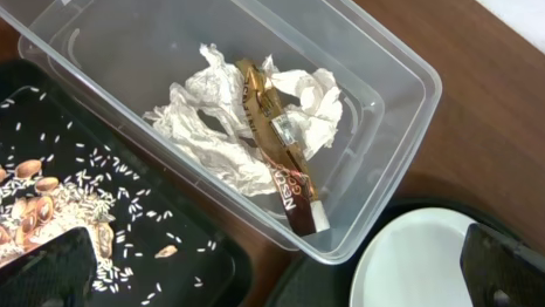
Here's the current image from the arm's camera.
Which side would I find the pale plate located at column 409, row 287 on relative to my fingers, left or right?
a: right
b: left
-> a
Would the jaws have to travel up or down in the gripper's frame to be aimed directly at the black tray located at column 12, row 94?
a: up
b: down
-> b
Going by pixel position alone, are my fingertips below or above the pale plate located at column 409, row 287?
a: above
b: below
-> a
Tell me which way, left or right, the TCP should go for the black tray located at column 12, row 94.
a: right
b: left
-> b
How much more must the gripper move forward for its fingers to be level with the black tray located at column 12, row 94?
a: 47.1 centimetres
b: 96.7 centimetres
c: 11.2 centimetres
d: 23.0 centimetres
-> d
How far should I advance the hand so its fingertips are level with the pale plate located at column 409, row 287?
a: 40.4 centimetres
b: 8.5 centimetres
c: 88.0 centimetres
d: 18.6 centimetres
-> d
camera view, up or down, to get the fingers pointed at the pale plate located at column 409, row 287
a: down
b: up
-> a
